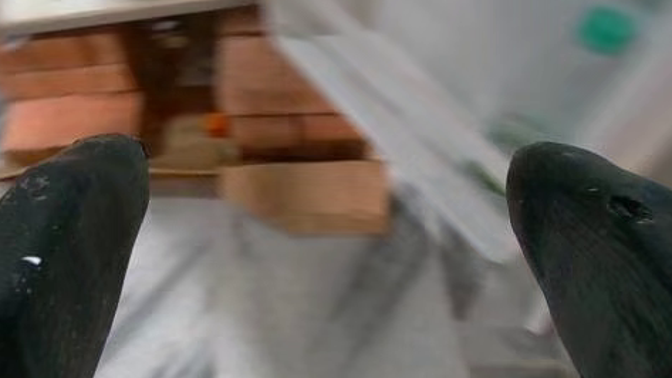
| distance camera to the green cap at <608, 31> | 33.9 cm |
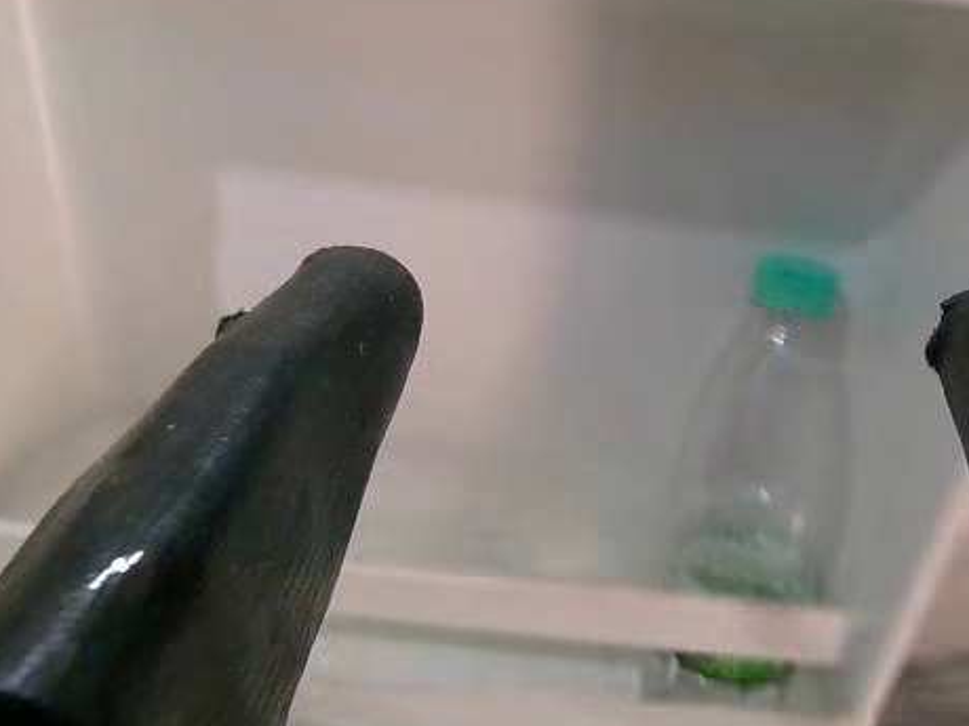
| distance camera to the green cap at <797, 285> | 29.0 cm |
